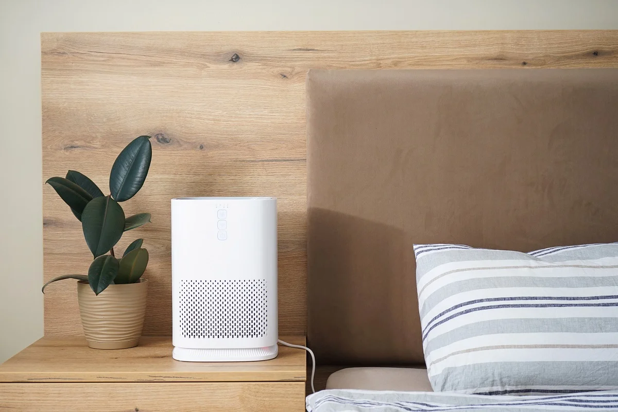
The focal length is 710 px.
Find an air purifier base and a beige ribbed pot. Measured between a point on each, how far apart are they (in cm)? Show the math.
Air purifier base: pixel (225, 355), depth ≈ 133.0 cm
Beige ribbed pot: pixel (112, 314), depth ≈ 139.2 cm
Offset in the image plane ≈ 23.6 cm
Depth offset = 139.2 - 133.0 = 6.2 cm
Distance = sqrt(offset in the image plane^2 + depth offset^2) = sqrt(23.6^2 + 6.2^2) = 24.4 cm
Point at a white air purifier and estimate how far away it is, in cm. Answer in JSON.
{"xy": [223, 278], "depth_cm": 133.3}
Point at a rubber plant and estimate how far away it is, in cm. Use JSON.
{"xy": [109, 217], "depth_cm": 133.0}
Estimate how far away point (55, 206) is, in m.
1.55
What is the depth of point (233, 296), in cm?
133.7
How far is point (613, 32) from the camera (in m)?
1.56
